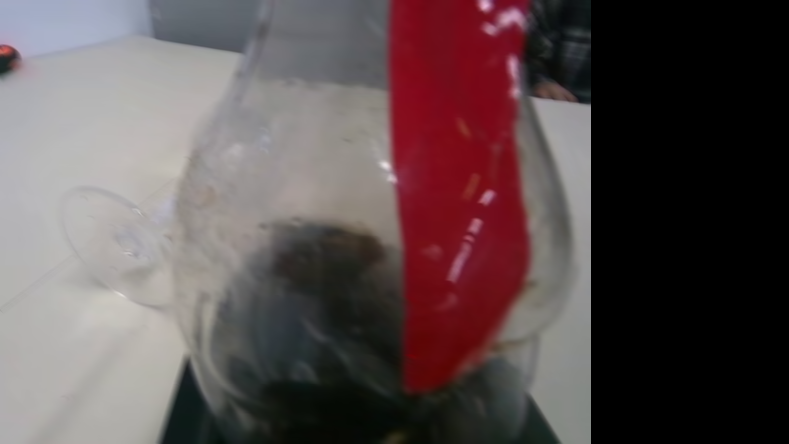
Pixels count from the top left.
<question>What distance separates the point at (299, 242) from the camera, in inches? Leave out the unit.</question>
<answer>5.9</answer>
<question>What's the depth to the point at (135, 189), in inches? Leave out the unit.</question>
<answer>10.8</answer>
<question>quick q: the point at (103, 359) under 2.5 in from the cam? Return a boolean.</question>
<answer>False</answer>
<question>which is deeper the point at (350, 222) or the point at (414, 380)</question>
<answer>point at (350, 222)</answer>
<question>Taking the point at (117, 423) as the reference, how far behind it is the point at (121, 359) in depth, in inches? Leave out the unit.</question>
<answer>0.9</answer>
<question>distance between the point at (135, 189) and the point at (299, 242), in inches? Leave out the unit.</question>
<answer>7.0</answer>
